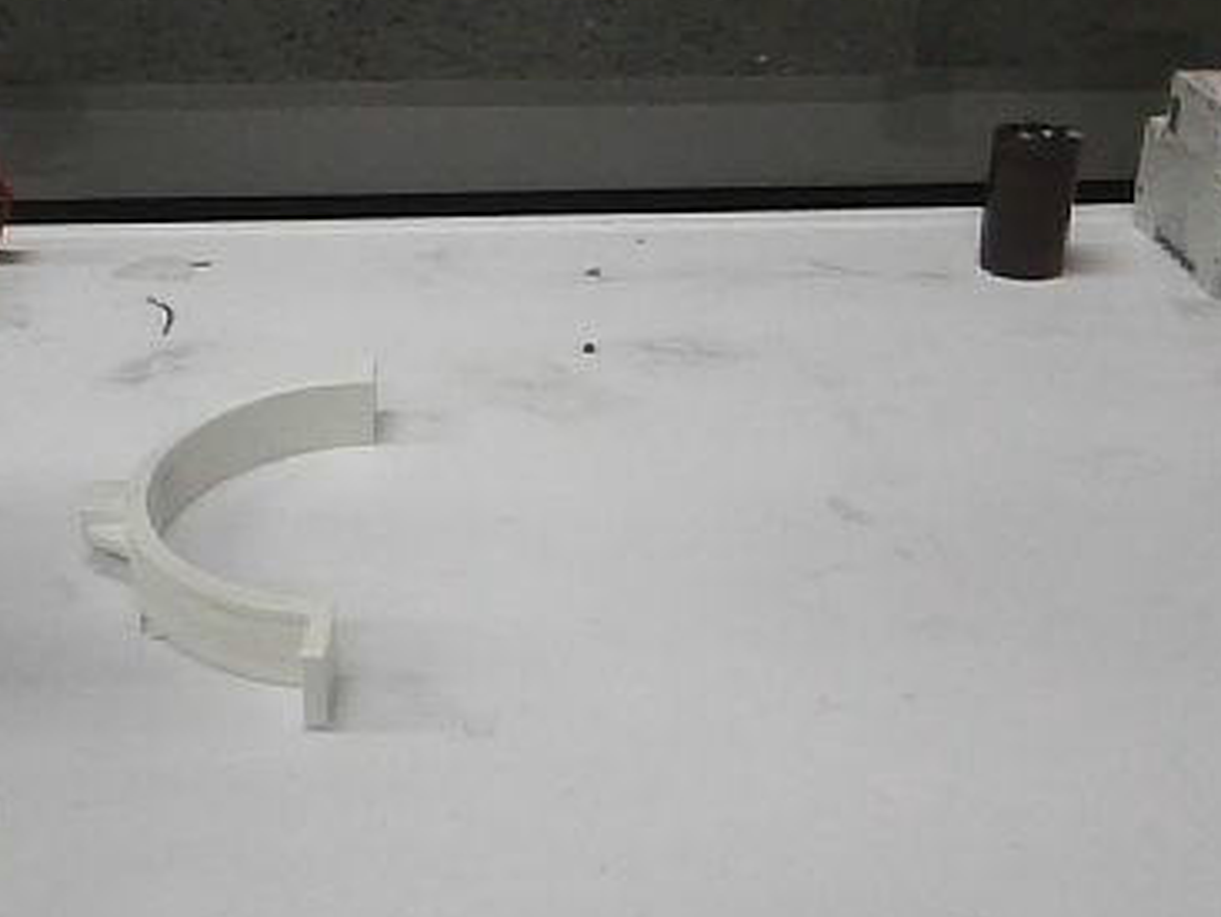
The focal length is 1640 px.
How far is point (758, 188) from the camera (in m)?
0.665
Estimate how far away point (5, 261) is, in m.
0.620
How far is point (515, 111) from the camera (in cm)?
65.6
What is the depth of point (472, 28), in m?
0.623
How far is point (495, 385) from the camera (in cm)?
52.4
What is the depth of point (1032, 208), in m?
0.577
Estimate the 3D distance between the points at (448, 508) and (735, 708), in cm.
11.5
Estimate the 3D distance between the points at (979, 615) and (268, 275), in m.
0.302
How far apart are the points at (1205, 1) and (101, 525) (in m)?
0.456
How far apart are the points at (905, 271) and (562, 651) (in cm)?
26.7
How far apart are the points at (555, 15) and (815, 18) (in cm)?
9.8
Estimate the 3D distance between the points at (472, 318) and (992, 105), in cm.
23.7
